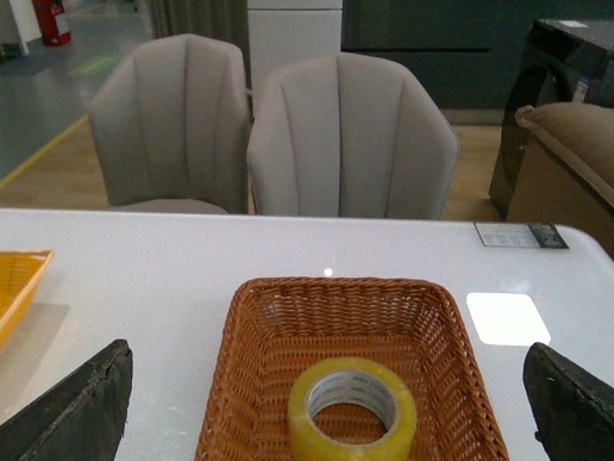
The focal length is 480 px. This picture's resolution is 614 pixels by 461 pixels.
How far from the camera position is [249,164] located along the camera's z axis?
1.001 metres

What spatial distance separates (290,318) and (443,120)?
0.627 meters

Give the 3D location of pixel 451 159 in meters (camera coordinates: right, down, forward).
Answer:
(0.297, -0.146, 0.992)

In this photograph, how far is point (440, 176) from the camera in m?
1.004

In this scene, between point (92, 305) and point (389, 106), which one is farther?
point (389, 106)

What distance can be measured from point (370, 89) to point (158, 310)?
667mm

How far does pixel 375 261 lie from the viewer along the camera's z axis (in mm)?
723

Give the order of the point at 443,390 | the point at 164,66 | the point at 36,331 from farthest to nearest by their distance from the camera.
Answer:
1. the point at 164,66
2. the point at 36,331
3. the point at 443,390

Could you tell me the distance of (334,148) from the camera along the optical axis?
107.4 centimetres

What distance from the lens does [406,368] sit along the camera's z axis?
515mm

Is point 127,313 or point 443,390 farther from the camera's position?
point 127,313

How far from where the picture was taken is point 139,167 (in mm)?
1447

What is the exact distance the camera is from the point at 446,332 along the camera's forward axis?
1.638 ft

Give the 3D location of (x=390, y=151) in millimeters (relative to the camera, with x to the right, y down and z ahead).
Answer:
(185, -173, 1065)

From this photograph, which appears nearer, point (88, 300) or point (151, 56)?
point (88, 300)

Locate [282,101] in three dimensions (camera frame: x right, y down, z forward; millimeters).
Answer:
(-53, -276, 1029)

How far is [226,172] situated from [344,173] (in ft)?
1.223

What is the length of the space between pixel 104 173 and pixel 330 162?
73.5 centimetres

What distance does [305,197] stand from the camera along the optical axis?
1.111 meters

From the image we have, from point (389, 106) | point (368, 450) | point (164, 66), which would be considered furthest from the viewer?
point (164, 66)

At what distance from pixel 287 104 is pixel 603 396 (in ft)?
3.291

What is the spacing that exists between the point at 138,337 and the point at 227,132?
0.774 m

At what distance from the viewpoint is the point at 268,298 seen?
55.3 cm
